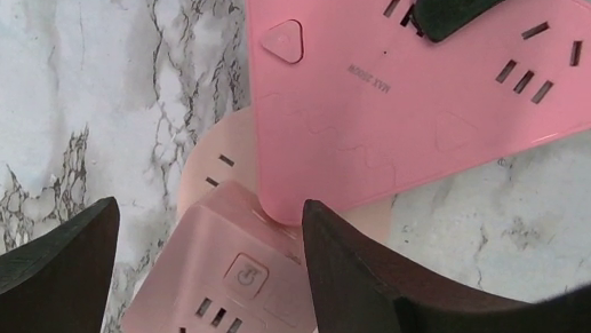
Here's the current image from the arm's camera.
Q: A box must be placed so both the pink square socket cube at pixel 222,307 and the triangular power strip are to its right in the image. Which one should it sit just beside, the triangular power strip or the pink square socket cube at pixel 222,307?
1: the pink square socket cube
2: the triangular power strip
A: 1
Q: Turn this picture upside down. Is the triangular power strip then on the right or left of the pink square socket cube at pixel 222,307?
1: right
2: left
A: 2
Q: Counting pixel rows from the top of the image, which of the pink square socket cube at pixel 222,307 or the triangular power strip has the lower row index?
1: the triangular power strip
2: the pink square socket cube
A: 1
